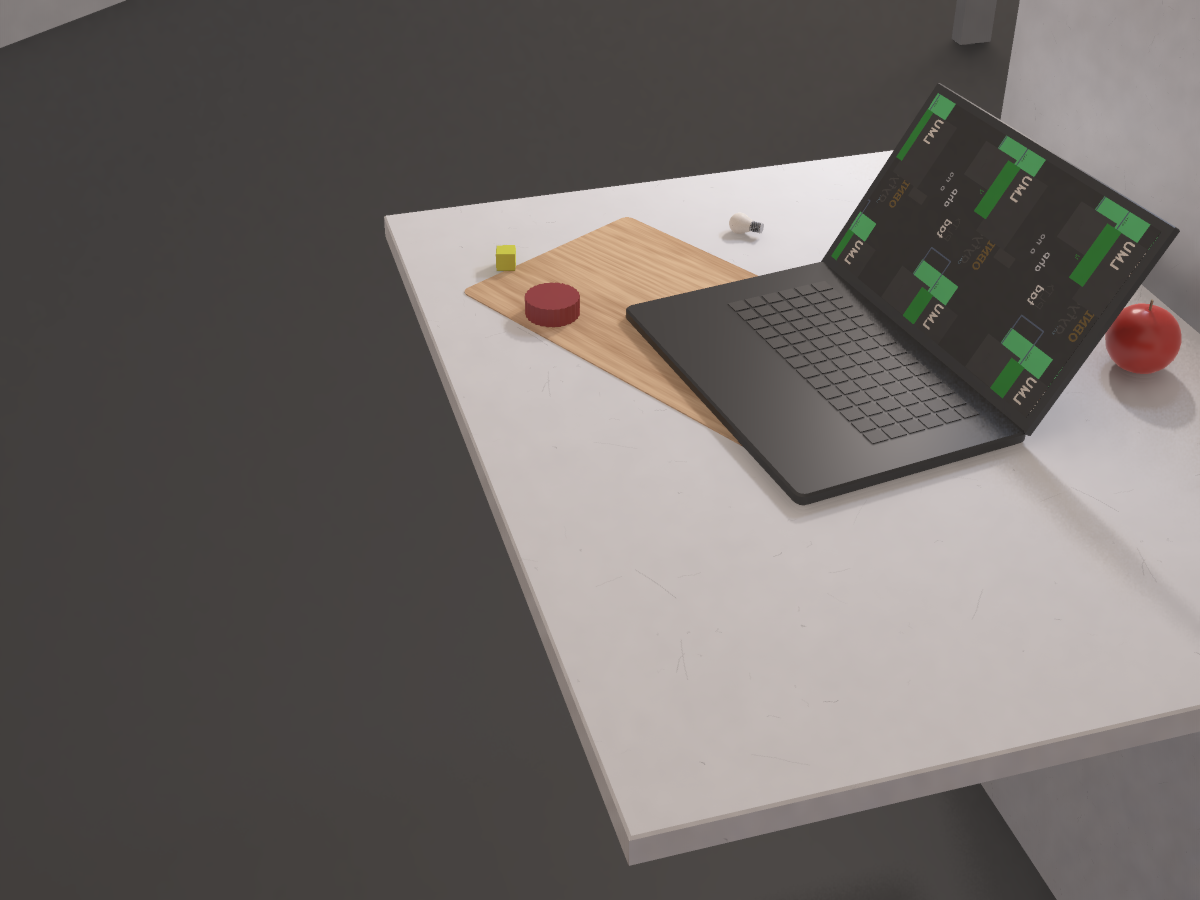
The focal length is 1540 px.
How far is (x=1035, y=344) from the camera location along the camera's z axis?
1358 millimetres

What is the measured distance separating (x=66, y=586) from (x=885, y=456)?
1.734 m

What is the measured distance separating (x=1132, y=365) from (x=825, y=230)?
1.284 ft

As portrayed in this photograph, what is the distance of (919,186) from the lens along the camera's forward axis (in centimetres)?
151.6

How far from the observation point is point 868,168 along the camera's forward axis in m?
1.808

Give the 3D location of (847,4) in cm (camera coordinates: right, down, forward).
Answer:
(79.1, -142.3, 492.4)

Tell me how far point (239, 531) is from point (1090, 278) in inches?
69.68

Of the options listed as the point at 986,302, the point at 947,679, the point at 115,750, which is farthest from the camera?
the point at 115,750

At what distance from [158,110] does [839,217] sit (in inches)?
118.15

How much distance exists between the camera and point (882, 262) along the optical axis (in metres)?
1.527

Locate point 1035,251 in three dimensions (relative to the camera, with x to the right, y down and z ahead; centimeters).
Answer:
(39.1, -17.8, 138.5)

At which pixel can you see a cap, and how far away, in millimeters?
(552,304), 1506 millimeters

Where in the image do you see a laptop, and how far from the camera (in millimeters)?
[917, 311], 1475 millimeters

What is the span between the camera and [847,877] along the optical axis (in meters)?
2.103

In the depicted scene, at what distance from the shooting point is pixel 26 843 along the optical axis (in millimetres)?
2149

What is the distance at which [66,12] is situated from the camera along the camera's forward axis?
15.646 feet

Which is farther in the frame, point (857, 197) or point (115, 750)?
point (115, 750)

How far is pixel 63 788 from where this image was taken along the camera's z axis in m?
2.232

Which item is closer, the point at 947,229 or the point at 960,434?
the point at 960,434
